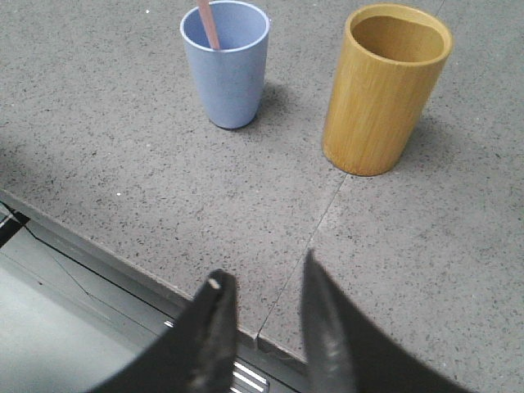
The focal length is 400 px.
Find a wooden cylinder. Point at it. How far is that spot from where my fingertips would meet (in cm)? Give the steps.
Where the fingertips would meet: at (269, 297), depth ≈ 11.7 cm
Wooden cylinder: at (397, 47), depth ≈ 35.5 cm
Ahead = object depth - fingertip depth = 35.5 - 11.7 = 23.8 cm
Right of the fingertips ≈ 11.8 cm
Down from the fingertips ≈ -15.4 cm
Total distance = √(ahead² + right² + down²) = √(23.8² + 11.8² + (-15.4)²) = 30.7 cm
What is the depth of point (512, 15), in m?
0.563
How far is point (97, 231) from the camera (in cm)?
35.5
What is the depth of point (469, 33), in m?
0.536
